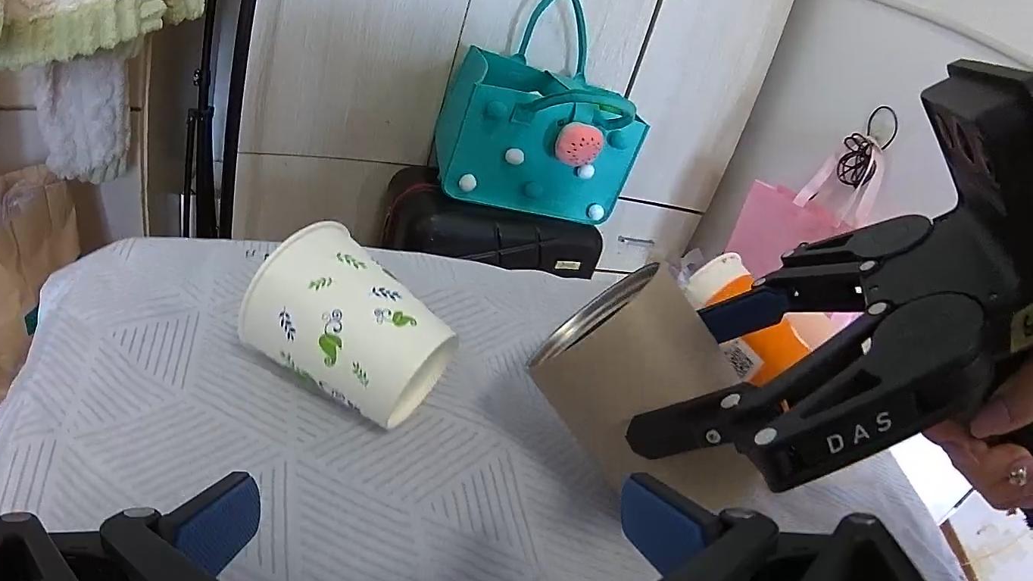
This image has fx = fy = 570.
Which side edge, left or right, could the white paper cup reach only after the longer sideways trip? right
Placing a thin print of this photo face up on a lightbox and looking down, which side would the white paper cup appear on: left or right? left
